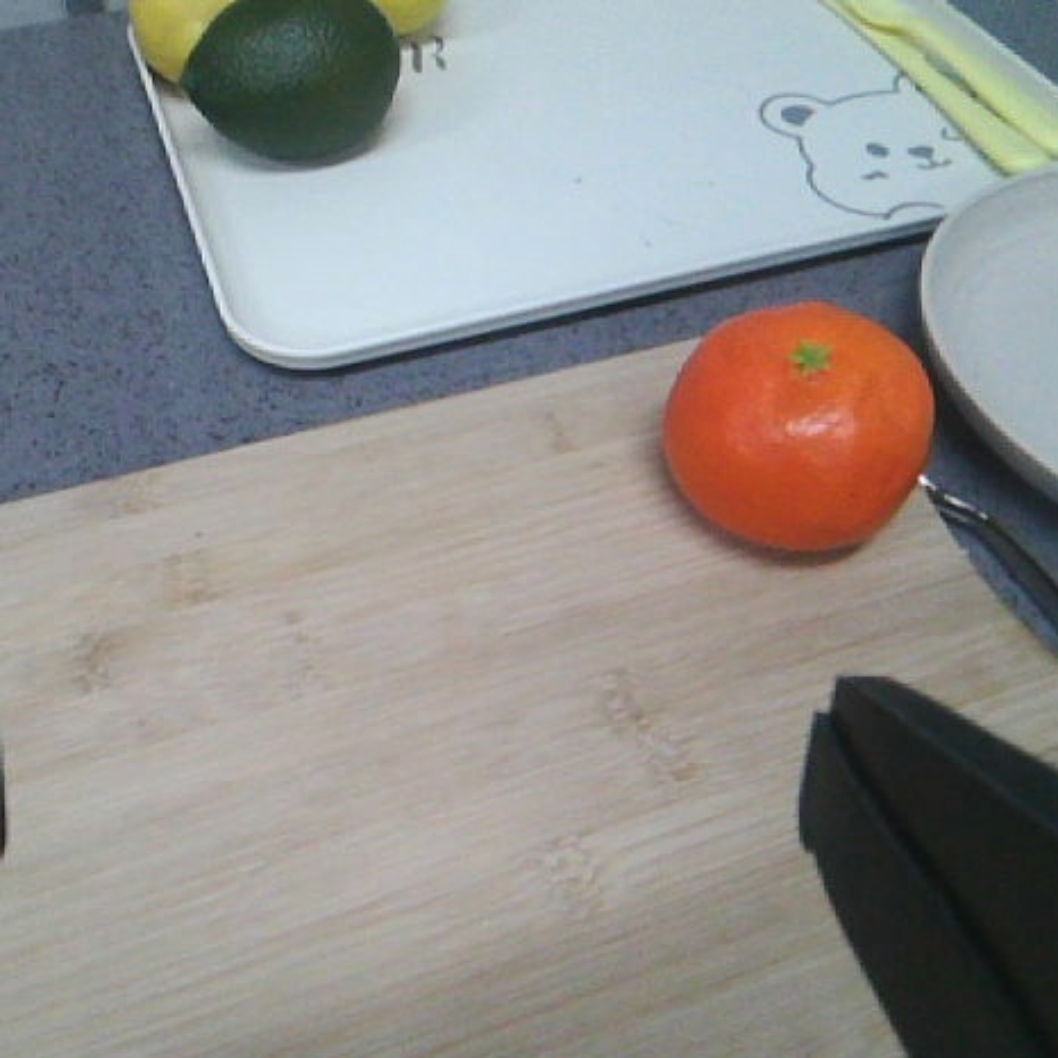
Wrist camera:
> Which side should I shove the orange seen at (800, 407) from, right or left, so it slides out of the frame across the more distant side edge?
Right
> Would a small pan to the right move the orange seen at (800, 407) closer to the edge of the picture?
No
